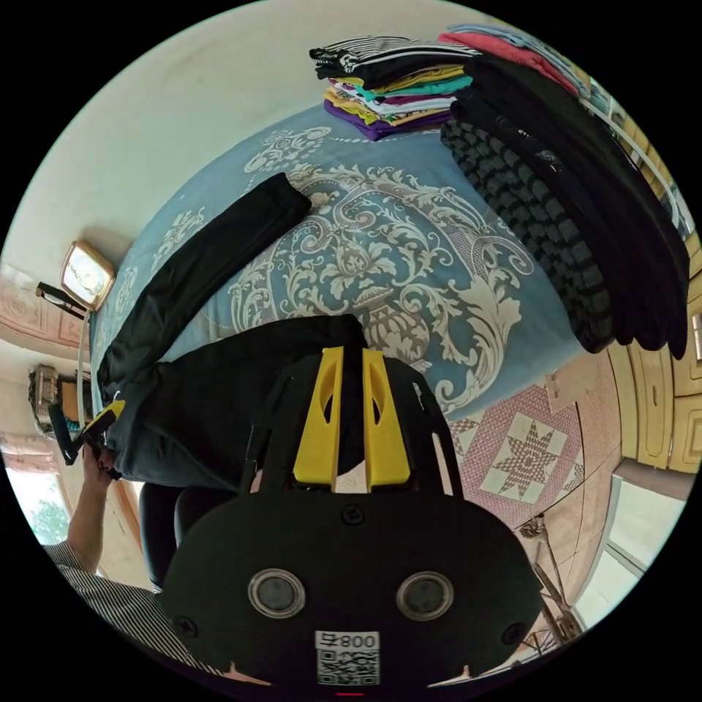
Input: depth from camera for the blue bedspread seen at column 409, row 241
[inches] No need to be exact. Don't use digits.
Output: Eight inches
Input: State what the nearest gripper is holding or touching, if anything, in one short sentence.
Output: Its yellow jaws are over the black garment, but it isn't clear whether they are gripping it.
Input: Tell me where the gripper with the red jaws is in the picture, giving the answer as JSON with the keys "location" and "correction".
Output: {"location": "bottom centre, in the foreground", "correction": "the gripper's jaws are yellow, not red"}
Input: is the spot at column 534, row 322 nearer to camera compared to the spot at column 308, row 264
(yes/no)
Output: Yes
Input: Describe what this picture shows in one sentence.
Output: A fisheye view shows a gripper with yellow jaws over a black garment spread on a patterned bed, with stacks of folded clothes at the far side and a person's arm at the left.
